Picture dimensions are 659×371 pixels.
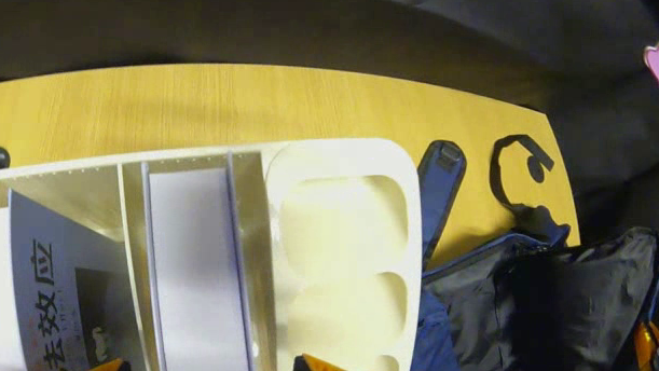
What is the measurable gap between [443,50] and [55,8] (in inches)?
18.43

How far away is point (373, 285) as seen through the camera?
0.690 ft

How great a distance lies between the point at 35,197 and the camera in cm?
16.1

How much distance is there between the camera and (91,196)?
187mm

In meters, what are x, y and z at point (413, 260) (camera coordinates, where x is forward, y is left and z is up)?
(0.210, -0.056, -0.051)

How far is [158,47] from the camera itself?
35.1 centimetres

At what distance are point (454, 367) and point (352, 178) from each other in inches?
13.27

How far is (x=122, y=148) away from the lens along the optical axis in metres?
0.33

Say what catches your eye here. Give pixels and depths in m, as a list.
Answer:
- light wooden table (197, 105): 0.381 m
- white plastic bookshelf (343, 230): 0.202 m
- grey-blue cover bearing dark characters (46, 293): 0.103 m

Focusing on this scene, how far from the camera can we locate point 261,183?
0.610 feet

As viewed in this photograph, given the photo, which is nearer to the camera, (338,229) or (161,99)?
(338,229)

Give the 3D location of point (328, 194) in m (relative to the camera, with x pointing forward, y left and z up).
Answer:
(0.203, 0.000, -0.006)

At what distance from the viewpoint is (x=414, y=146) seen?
1.535 ft

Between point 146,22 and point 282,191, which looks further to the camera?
point 146,22

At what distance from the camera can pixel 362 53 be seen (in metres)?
0.43

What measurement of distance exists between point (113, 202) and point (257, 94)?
0.851 ft

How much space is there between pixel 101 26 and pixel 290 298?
364 millimetres

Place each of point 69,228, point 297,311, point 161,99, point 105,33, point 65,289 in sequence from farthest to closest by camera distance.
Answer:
1. point 161,99
2. point 105,33
3. point 297,311
4. point 69,228
5. point 65,289
